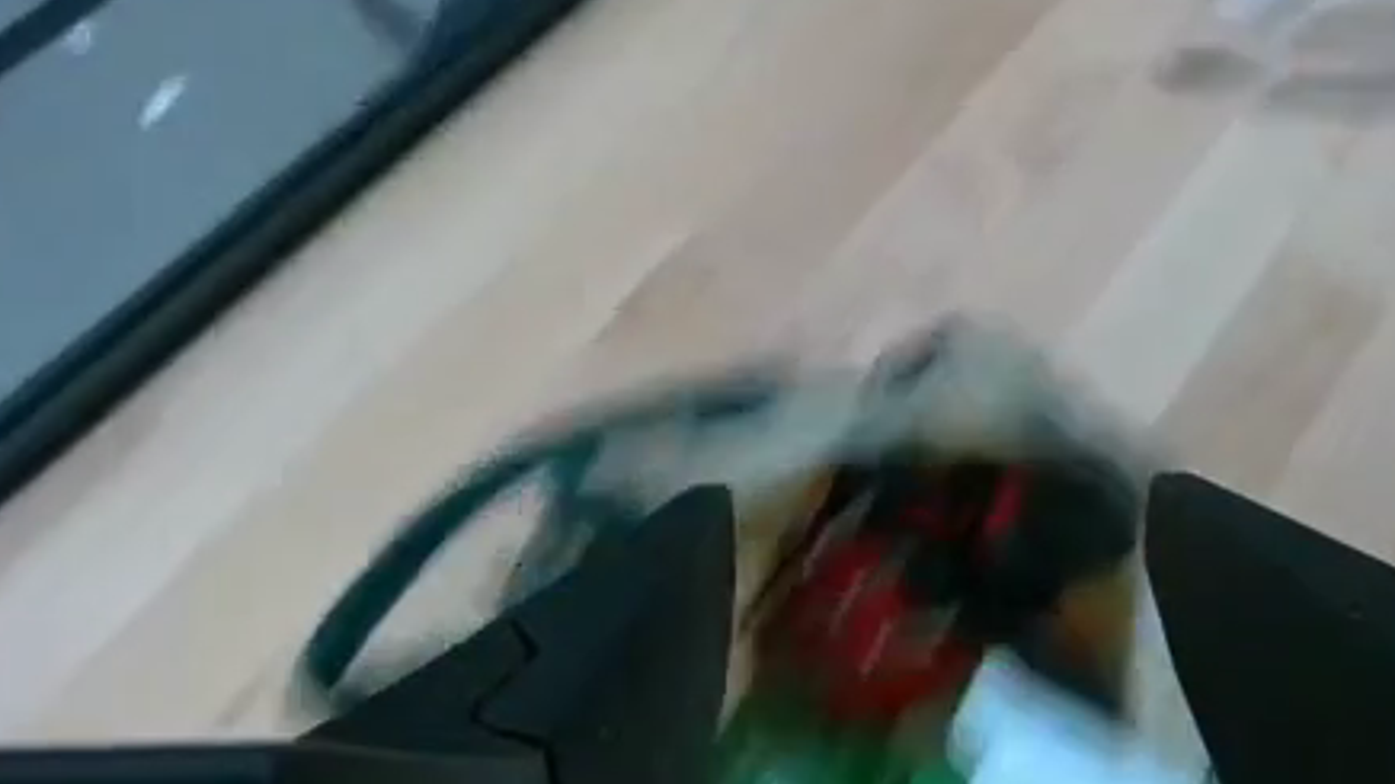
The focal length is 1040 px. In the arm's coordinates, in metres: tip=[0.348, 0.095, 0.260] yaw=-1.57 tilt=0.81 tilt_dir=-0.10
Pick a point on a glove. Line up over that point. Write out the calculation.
Glove: pixel (894, 587)
Spot straight below the gripper: (817, 699)
Offset right in the image: about 0.020 m
Offset up in the image: about 0.027 m
Image right, in the arm's axes = (cos(yaw), sin(yaw)) = (cos(-1.57), sin(-1.57)) = (0.001, -1.000)
Image up, in the arm's axes = (-sin(yaw), cos(yaw)) = (1.000, 0.001)
Move = offset right * image right + offset up * image up = 0.020 * (0.001, -1.000) + 0.027 * (1.000, 0.001) = (0.027, -0.020) m
New position = tip + move = (0.348, 0.095) + (0.027, -0.020) = (0.375, 0.075) m
Length of the move = sqrt(0.027^2 + (-0.020)^2) = 0.034 m
Lined up before moving (within 0.02 m)? 0.034 >= 0.02, so no
